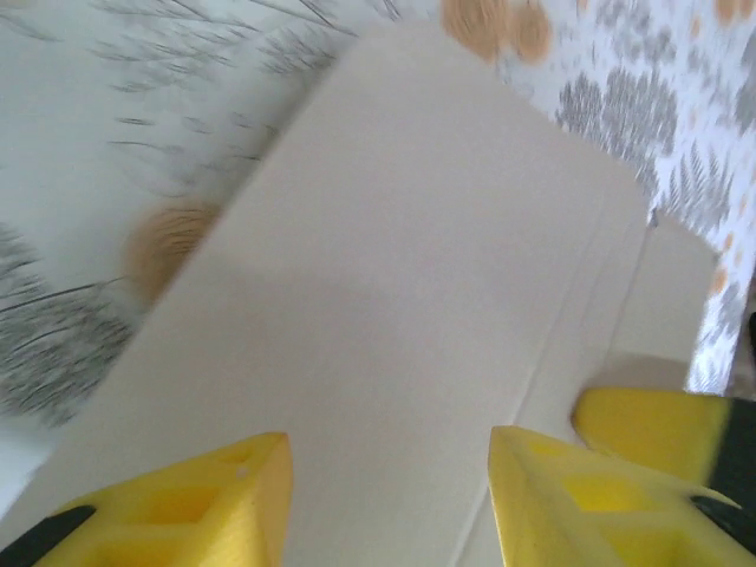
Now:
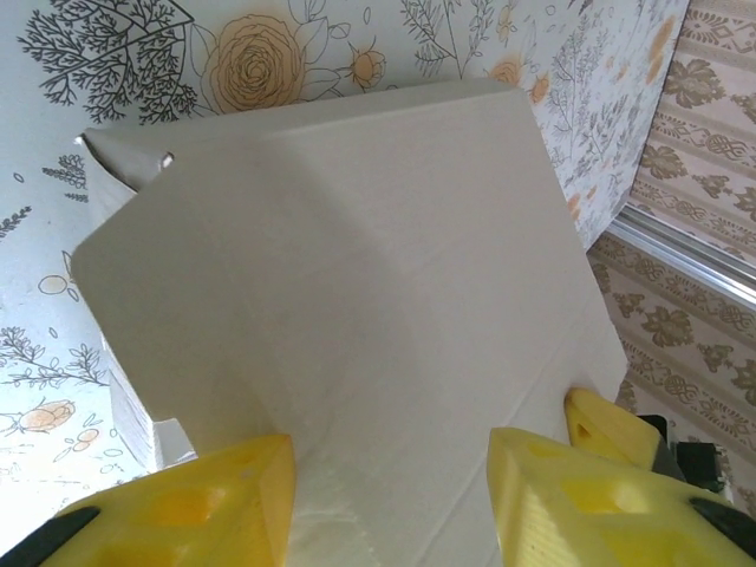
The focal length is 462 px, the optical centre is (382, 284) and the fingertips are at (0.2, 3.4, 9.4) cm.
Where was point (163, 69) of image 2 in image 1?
[112, 335]
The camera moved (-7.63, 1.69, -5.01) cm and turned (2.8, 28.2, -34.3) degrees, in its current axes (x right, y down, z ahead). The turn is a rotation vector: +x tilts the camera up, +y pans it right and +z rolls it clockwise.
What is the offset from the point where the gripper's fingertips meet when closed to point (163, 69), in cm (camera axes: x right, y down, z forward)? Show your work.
Match in image 1: (112, 335)
Lens distortion: small
Without the rotation = (112, 335) rotated by (-2.8, -28.2, 34.3) degrees = (-323, 37)
Parallax in x = -323 - 163 = -486 px
Pixels from centre = -323 - 382 = -705 px
Depth = (focal length · move right - pixels from centre · move ahead) / parallax = (462 · (-7.63) - (-705) · (-5.01)) / (-486) = (-3525.06 - 3532.05) / (-486) = -7057.11 / (-486) = 14.5 cm
Right of the camera = (x - centre x) · depth / focal length = (163 - 382) · 14.5 / 462 = -6.9 cm
Down from the camera = (y - centre y) · depth / focal length = (69 - 284) · 14.5 / 462 = -6.7 cm
From the fingertips = (right, down, depth) - fingertips = (-6.9, -6.7, 14.5) - (0.2, 3.4, 9.4) = (-7.1, -10.1, 5.1) cm
Would closing now pinch that exact spot? no
